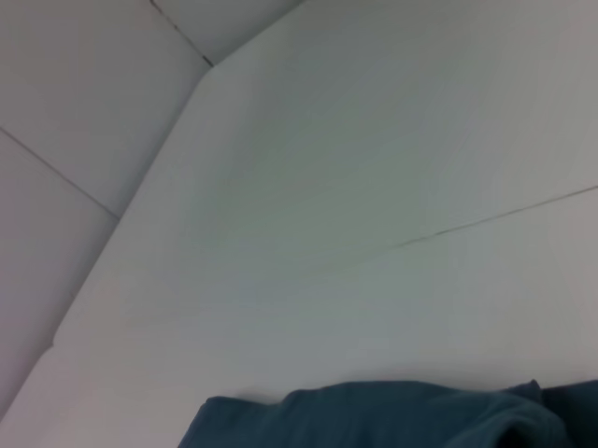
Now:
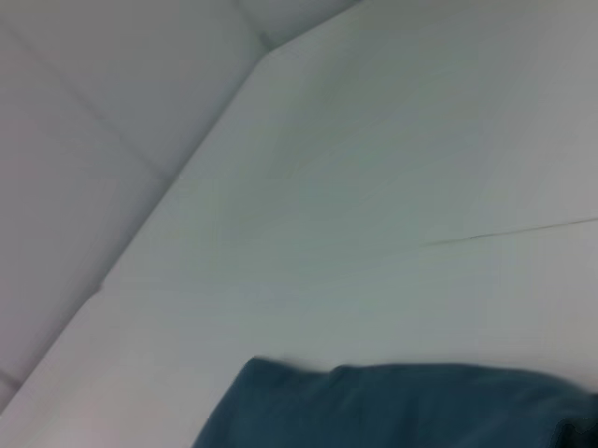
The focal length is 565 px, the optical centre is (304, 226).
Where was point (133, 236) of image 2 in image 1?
[82, 282]
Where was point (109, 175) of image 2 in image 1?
[49, 220]
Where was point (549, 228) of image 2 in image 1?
[514, 213]
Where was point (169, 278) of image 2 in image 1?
[123, 322]
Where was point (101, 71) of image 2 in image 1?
[27, 112]
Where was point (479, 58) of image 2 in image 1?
[417, 51]
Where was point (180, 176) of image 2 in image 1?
[127, 212]
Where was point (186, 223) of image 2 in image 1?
[136, 260]
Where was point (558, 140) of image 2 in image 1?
[509, 121]
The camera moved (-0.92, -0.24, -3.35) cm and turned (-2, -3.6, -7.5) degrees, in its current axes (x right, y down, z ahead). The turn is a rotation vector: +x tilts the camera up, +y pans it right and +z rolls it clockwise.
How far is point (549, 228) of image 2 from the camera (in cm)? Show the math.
Match in image 1: (514, 213)
Lens distortion: small
With the camera's turn undone = (514, 213) rotated by (2, 3.6, 7.5) degrees = (557, 223)
Parallax in x = 557 - 549 = 8 px, too small to triangulate
Depth by eye: about 36.8 cm
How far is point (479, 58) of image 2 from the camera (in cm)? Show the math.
Match in image 1: (417, 51)
Lens distortion: small
With the camera's turn undone = (417, 51) rotated by (2, 3.6, 7.5) degrees = (480, 45)
Parallax in y = 45 - 58 = -13 px
Pixels from centre = 45 - 226 = -181 px
Depth = (focal length * move down - pixels from centre * move ahead) / parallax = (565 * (-0.24) - (-181) * (-3.35)) / (-13) = (-135.6 - 606.35) / (-13) = -741.95 / (-13) = 57.1 cm
